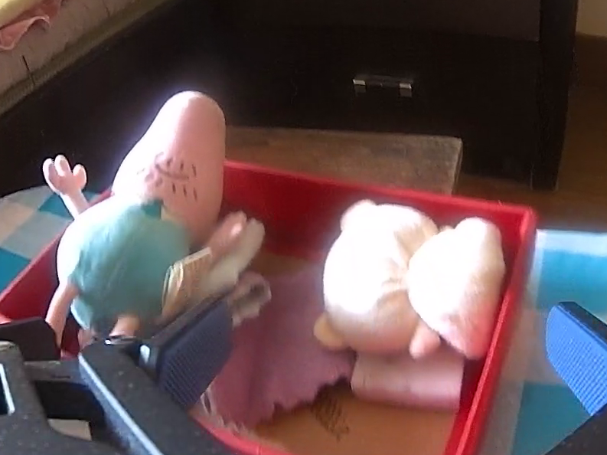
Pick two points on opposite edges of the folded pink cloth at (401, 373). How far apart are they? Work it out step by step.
Real size ≈ 5.9 cm
Opposite edges: (352, 369), (462, 379)
Size in pixels = √((462 - 352)² + (379 - 369)²) = 110 px
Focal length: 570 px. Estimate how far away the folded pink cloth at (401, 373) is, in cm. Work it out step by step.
Distance from the camera = focal length · real size / size in pixels = 570 · 5.9 / 110 = 30.6 cm
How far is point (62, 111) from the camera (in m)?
0.580
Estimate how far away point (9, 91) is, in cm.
50.8
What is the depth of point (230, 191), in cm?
39.1
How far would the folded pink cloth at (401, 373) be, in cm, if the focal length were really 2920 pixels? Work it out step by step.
Distance from the camera = focal length · real size / size in pixels = 2920 · 5.9 / 110 = 156.6 cm
